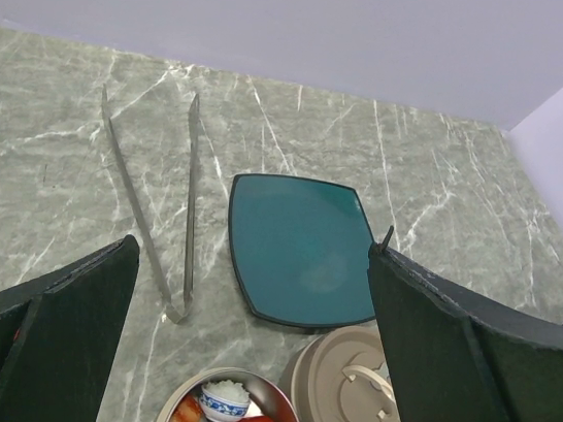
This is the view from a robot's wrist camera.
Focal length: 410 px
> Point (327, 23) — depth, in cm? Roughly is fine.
about 57 centimeters
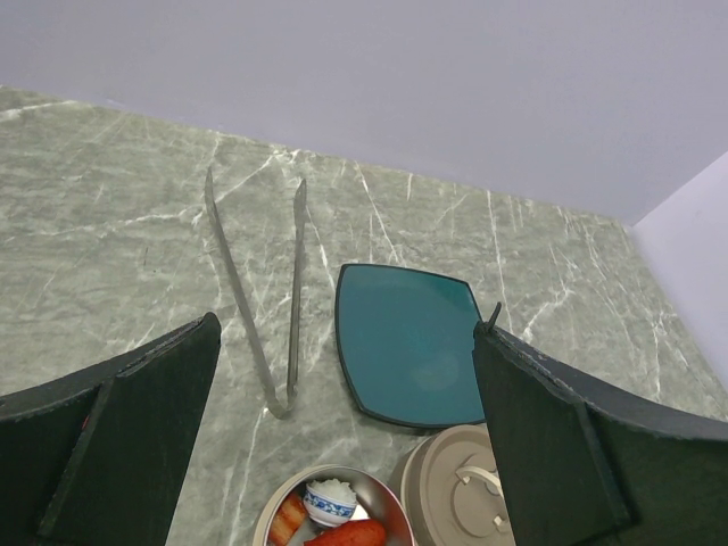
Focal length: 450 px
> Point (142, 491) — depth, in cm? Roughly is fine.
about 10 centimeters
